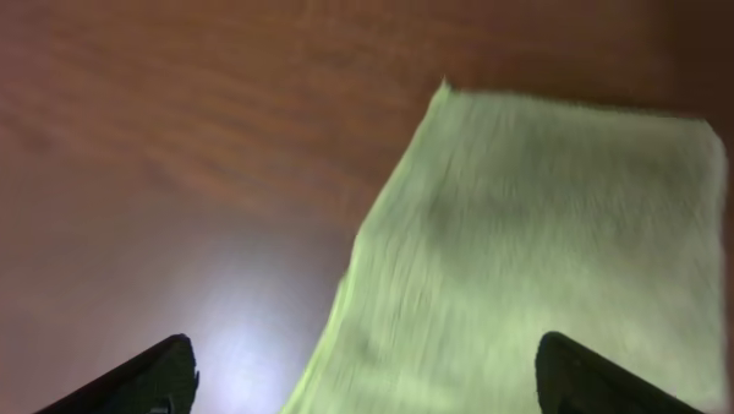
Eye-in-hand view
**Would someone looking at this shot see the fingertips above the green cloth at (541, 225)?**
No.

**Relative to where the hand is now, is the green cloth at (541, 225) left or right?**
The green cloth at (541, 225) is positioned to the gripper's right.

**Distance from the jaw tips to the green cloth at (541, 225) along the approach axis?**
Looking down the gripper's axis, the fingertips are behind the green cloth at (541, 225) by 4.5 inches.

